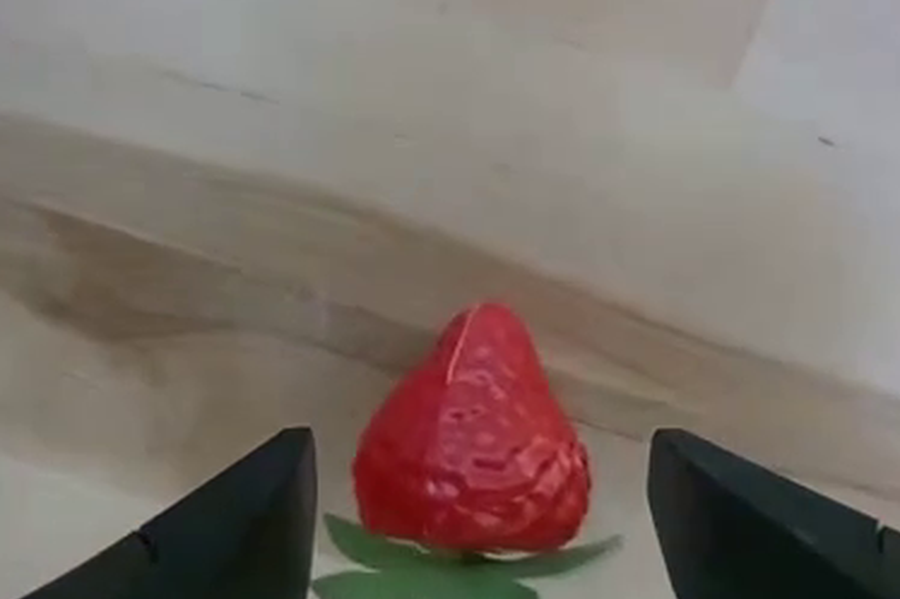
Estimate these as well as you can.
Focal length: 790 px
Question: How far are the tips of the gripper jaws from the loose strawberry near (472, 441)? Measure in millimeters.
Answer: 14 millimeters

